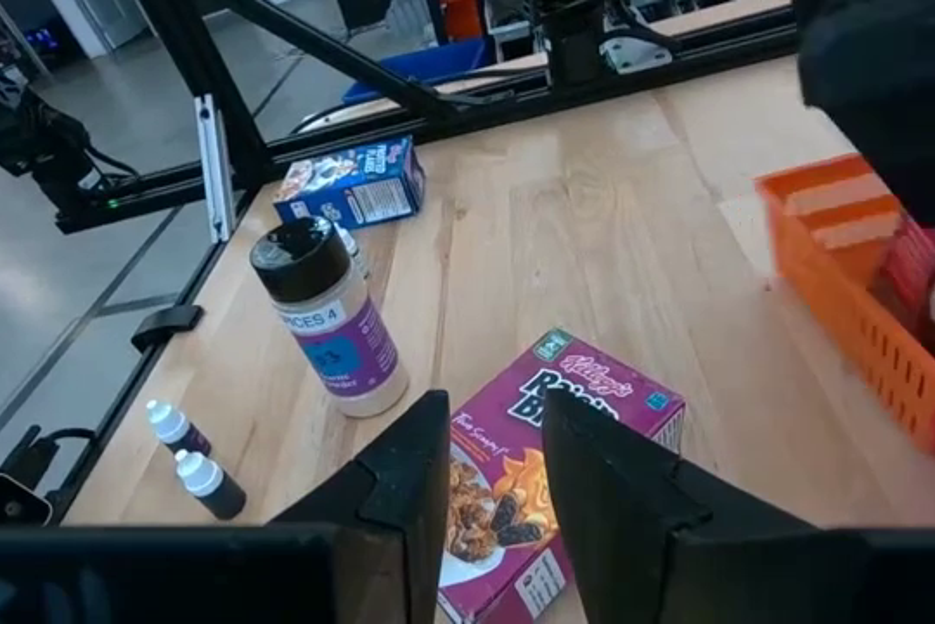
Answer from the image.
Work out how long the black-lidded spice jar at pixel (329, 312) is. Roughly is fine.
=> about 12 centimetres
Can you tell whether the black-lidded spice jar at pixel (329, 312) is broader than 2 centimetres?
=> yes
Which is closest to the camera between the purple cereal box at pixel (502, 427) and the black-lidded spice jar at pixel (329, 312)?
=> the purple cereal box
